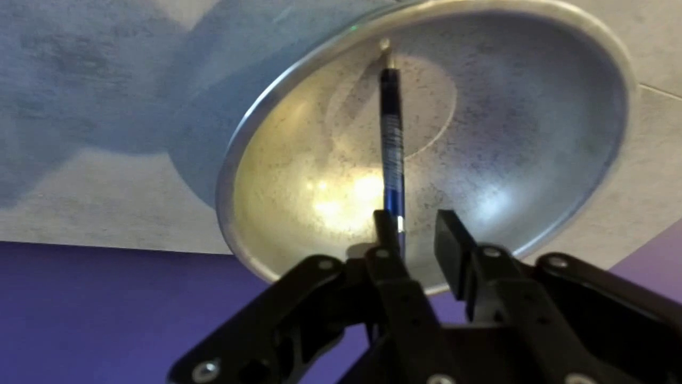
Prompt: The spot at pixel [338, 303] or the spot at pixel [363, 145], which one's closer? Use a full sentence.
Response: Between the spot at pixel [363, 145] and the spot at pixel [338, 303], the lens is nearest to the spot at pixel [338, 303].

Prompt: How far is the spot at pixel [459, 43] from me, looking through this camera? Use a full sentence.
Response: The scene depth at the spot at pixel [459, 43] is 20.2 centimeters.

Prompt: Quick sanity check: the spot at pixel [415, 58] more than 9.7 centimeters out from the camera? (Y/N)
Response: Y

Prompt: Distance of the spot at pixel [338, 303] relative to the spot at pixel [459, 43]? Use a full sentence.
Response: In the real scene, the spot at pixel [459, 43] and the spot at pixel [338, 303] are separated by 15.2 centimeters, point to point.

Prompt: Compute the depth of the spot at pixel [532, 144] in camera coordinates. Use a full sentence.
Response: Along the camera's viewing axis, the spot at pixel [532, 144] is 23.3 centimeters out.

